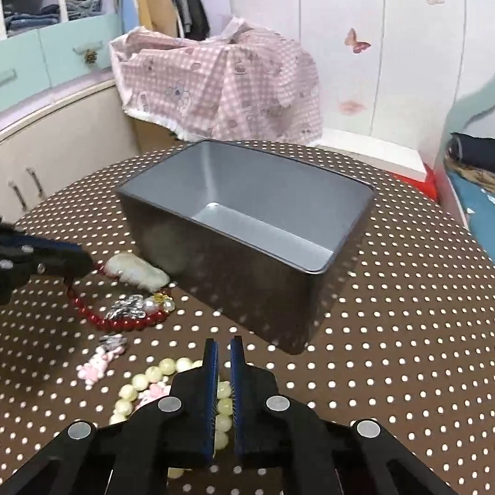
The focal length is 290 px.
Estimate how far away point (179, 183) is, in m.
0.225
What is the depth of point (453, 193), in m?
0.831
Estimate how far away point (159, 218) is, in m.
0.162
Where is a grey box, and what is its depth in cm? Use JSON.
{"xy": [259, 234], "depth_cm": 22.4}
